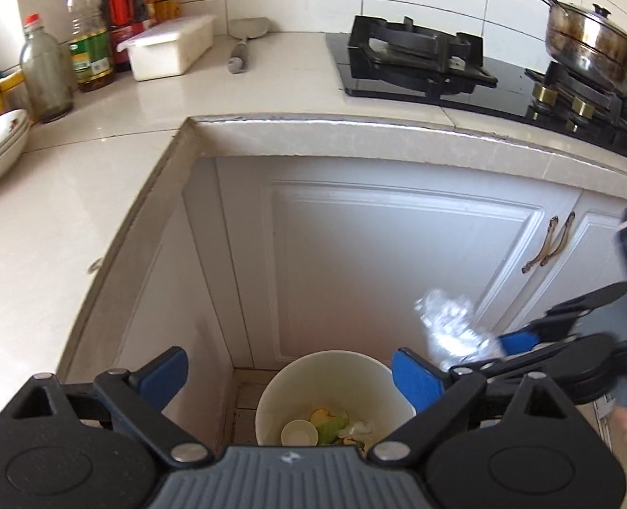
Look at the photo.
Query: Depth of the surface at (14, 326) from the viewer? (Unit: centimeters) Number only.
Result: 15.0
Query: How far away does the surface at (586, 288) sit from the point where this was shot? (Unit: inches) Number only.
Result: 25.6
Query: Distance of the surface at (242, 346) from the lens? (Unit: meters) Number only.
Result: 0.814
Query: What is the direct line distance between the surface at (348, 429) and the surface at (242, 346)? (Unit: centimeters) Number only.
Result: 33.0
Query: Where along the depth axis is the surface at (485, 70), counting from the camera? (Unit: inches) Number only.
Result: 20.5
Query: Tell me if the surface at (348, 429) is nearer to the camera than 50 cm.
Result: No
